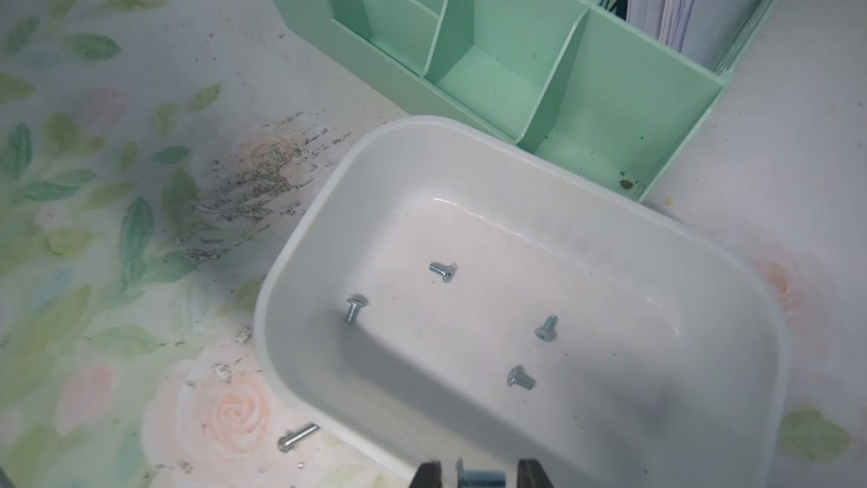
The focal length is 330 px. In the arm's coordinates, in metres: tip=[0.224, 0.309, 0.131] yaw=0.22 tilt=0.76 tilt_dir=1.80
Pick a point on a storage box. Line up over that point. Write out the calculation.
Storage box: pixel (311, 286)
Where the gripper would land: (471, 429)
Offset right in the image ≈ -0.096 m
Offset up in the image ≈ 0.076 m
Image right, in the arm's axes = (cos(yaw), sin(yaw)) = (cos(0.22), sin(0.22)) = (0.976, 0.218)
Image up, in the arm's axes = (-sin(yaw), cos(yaw)) = (-0.218, 0.976)
Move = offset right · image right + offset up · image up = -0.096 · (0.976, 0.218) + 0.076 · (-0.218, 0.976) = (-0.110, 0.053) m
New position = tip + move = (0.224, 0.309) + (-0.110, 0.053) = (0.114, 0.362) m
Length of the move = √((-0.110)² + 0.053²) = 0.122 m
Lined up to begin with (within 0.02 m)? 0.122 ≥ 0.02, so no
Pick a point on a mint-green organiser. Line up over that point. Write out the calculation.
Mint-green organiser: pixel (504, 55)
Where the gripper would land: (471, 429)
Offset right in the image ≈ 0.023 m
Offset up in the image ≈ 0.240 m
Image right, in the arm's axes = (cos(yaw), sin(yaw)) = (cos(0.22), sin(0.22)) = (0.976, 0.218)
Image up, in the arm's axes = (-sin(yaw), cos(yaw)) = (-0.218, 0.976)
Move = offset right · image right + offset up · image up = 0.023 · (0.976, 0.218) + 0.240 · (-0.218, 0.976) = (-0.030, 0.239) m
New position = tip + move = (0.224, 0.309) + (-0.030, 0.239) = (0.194, 0.548) m
Length of the move = √((-0.030)² + 0.239²) = 0.241 m
Lined up to begin with (within 0.02 m)? 0.241 ≥ 0.02, so no
